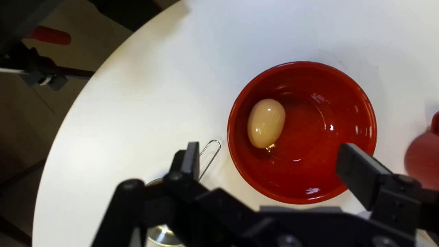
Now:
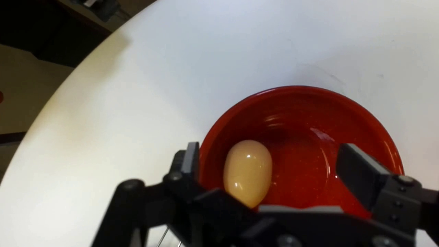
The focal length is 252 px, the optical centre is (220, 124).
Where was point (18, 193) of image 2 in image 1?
[83, 117]
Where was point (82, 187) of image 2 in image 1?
[135, 119]
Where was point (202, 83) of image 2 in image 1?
[240, 52]
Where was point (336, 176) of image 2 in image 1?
[329, 136]
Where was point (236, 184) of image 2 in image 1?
[257, 129]
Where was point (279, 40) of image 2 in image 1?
[305, 27]
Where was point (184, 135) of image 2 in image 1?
[220, 90]
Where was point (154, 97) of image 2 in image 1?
[201, 57]
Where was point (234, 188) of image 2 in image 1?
[255, 132]
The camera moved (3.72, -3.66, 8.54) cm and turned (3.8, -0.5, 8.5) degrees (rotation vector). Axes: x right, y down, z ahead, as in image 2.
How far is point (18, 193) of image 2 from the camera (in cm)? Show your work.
Match in image 1: (83, 117)
Lens distortion: small
Without the rotation = (83, 117) rotated by (-3.8, 0.5, -8.5) degrees = (87, 154)
Parallax in x = 87 - 18 = 69 px
Pixels from centre = 87 - 220 = -133 px
Depth = (focal length * move right - pixels from centre * move ahead) / parallax = (252 * 3.72 - (-133) * 8.54) / 69 = (937.44 - (-1135.82)) / 69 = 2073.26 / 69 = 30.0 cm
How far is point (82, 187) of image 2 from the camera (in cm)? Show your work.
Match in image 1: (135, 119)
Lens distortion: small
Without the rotation = (135, 119) rotated by (-3.8, 0.5, -8.5) degrees = (139, 148)
Parallax in x = 139 - 82 = 57 px
Pixels from centre = 139 - 220 = -81 px
Depth = (focal length * move right - pixels from centre * move ahead) / parallax = (252 * 3.72 - (-81) * 8.54) / 57 = (937.44 - (-691.74)) / 57 = 1629.18 / 57 = 28.6 cm
